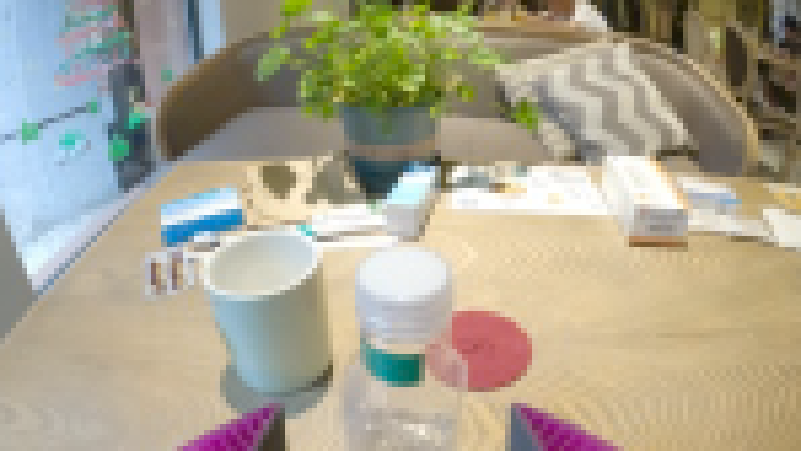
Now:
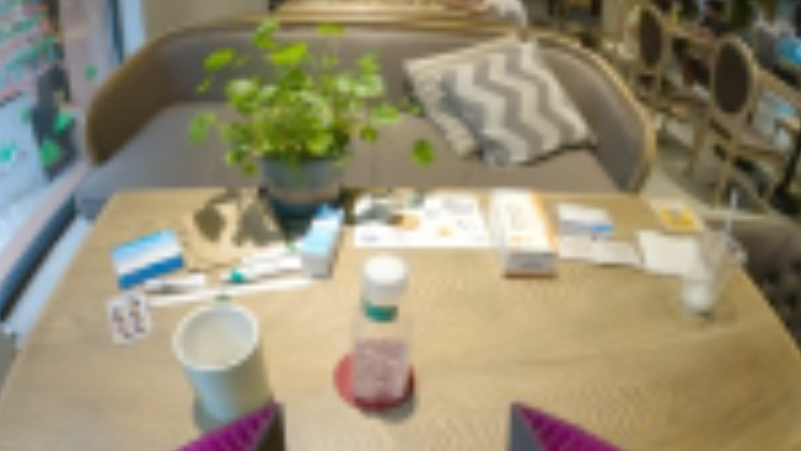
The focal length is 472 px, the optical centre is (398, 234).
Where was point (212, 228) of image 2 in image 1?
[281, 184]
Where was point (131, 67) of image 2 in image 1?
[208, 66]
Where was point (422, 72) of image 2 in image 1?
[514, 76]
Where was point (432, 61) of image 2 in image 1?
[524, 66]
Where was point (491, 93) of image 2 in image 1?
[588, 94]
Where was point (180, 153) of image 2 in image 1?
[257, 149]
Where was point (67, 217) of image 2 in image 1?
hidden
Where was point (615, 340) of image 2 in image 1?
[763, 313]
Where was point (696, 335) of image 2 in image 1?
out of view
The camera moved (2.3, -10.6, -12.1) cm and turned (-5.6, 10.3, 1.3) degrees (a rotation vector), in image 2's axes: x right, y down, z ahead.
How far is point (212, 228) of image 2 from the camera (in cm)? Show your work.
Same point in image 1: (281, 184)
Lens distortion: too large to triangulate
Depth ≈ 66.0 cm
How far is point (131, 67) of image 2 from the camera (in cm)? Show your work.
Same point in image 1: (208, 66)
Lens distortion: too large to triangulate
Depth ≈ 134.6 cm
